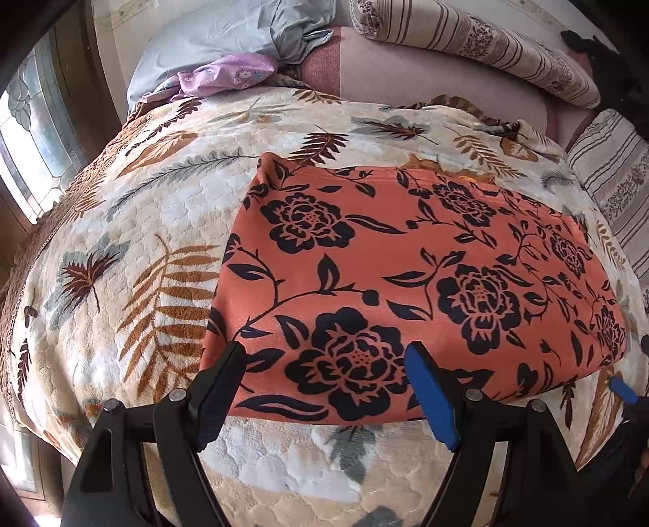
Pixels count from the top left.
the lilac cloth at column 227, row 75 depth from viewpoint - 14.3 inches
distance camera to the spot at pixel column 379, row 228 - 7.8 inches
Distance (the spot at pixel column 172, row 252, the leaf-patterned bed cover at column 121, row 251) - 3.2 inches
sensor-to-leaf-patterned bed cover at column 121, row 251 distance - 8.2 inches
distance camera to the spot at pixel column 430, row 392 - 3.1 inches
which nearer the spot at pixel column 243, row 470 vs the spot at pixel column 420, row 195 - The spot at pixel column 243, row 470
excess range of the spot at pixel column 435, row 209 relative to the spot at pixel column 140, row 381 - 3.2 inches
est. distance the spot at pixel column 420, row 195 to the lilac cloth at column 227, row 75 - 18.7 inches
